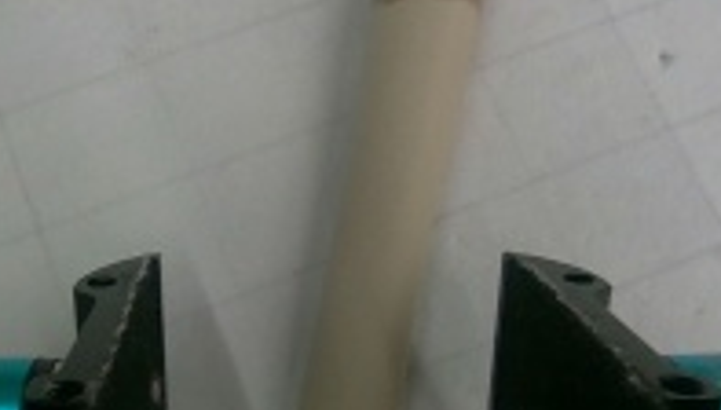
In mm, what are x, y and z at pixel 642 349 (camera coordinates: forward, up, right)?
(76, -13, 26)

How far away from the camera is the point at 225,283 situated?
109mm

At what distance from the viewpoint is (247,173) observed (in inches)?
4.53

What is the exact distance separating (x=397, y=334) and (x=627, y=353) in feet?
0.134

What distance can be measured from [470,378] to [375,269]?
0.020m

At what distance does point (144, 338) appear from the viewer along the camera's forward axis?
0.267ft

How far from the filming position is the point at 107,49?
0.117 m

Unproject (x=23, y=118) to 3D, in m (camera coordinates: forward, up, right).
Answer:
(0.112, 0.013, -0.049)

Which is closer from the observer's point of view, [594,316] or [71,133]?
[594,316]

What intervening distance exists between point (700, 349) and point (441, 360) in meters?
0.039

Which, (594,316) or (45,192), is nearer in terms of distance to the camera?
(594,316)

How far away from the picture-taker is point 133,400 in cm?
7.5

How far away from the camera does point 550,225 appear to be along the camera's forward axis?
0.123m

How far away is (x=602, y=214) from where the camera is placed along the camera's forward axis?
12.6 centimetres

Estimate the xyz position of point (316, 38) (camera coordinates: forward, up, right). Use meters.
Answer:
(0.124, 0.025, -0.007)

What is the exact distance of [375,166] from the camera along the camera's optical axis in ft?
0.377

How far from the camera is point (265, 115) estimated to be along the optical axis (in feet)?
0.389

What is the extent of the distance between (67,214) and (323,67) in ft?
0.144

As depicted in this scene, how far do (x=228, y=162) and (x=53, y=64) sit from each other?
0.030 metres

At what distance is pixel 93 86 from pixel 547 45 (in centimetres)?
7.1

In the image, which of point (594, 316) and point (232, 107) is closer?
point (594, 316)
